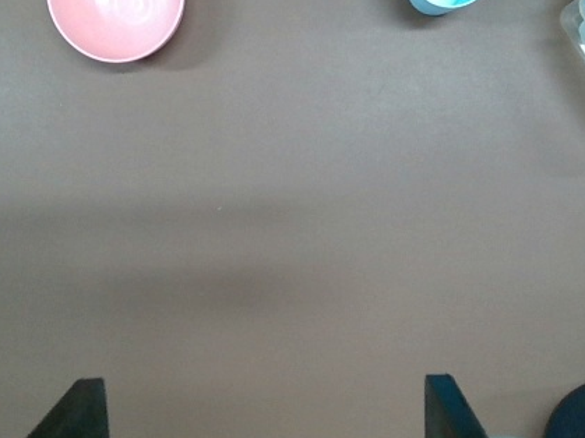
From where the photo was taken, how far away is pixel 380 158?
22.41 inches

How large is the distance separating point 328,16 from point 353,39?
0.036 m

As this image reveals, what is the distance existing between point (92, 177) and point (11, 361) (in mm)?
239

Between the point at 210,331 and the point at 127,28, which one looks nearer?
the point at 127,28

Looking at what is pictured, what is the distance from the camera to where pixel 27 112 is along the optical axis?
1.933ft

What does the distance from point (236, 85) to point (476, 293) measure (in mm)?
341

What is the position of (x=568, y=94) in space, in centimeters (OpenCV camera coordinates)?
(28.7, -12.9, 54.4)

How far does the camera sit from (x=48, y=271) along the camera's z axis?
0.617 meters

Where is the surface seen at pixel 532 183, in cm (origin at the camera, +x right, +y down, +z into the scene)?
(25.3, -3.8, 56.2)

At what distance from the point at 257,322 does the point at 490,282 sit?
25.8 cm

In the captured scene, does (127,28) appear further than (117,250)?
No

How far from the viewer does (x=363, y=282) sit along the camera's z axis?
592 millimetres

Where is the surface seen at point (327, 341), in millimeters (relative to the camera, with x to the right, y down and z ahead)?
(39, 134, 606)

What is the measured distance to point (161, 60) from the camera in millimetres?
569

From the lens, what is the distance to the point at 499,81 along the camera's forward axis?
548 millimetres

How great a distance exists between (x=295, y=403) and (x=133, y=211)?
11.08 inches

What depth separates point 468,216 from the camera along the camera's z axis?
0.572 meters

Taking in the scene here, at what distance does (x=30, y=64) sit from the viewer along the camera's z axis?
22.85 inches

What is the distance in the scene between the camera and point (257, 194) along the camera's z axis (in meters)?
0.585

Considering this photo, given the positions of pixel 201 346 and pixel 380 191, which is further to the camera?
pixel 201 346

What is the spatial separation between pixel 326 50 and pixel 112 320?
381 mm
